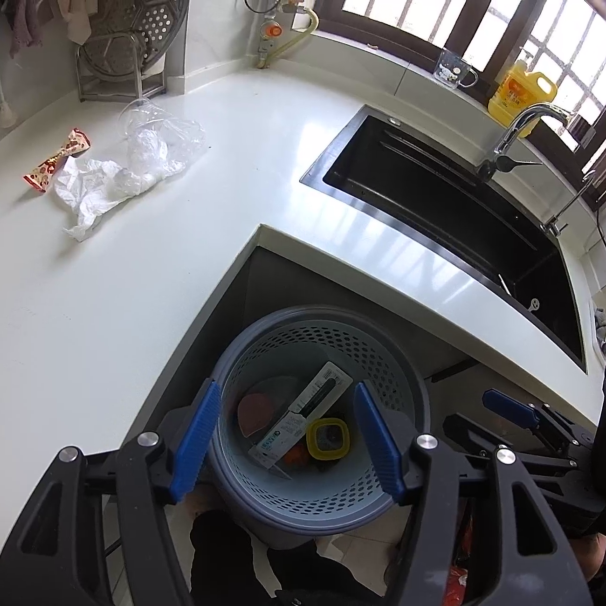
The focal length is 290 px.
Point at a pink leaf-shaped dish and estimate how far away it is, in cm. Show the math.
Pixel: (255, 410)
Opposite edges: (247, 395), (263, 428)
Apparent size = sqrt((263 - 247)**2 + (428 - 395)**2) = 37 px
Real size ~ 6.6 cm
Distance from the camera = focal length * real size / apparent size = 290 * 6.6 / 37 = 51.7 cm
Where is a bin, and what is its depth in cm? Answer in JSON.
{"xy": [400, 373], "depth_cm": 34.7}
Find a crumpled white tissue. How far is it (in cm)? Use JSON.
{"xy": [92, 189], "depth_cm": 25.2}
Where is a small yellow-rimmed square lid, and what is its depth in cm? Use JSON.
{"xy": [328, 436], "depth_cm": 45.4}
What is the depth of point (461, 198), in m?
0.579
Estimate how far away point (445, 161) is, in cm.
53.3
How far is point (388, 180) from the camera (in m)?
0.638
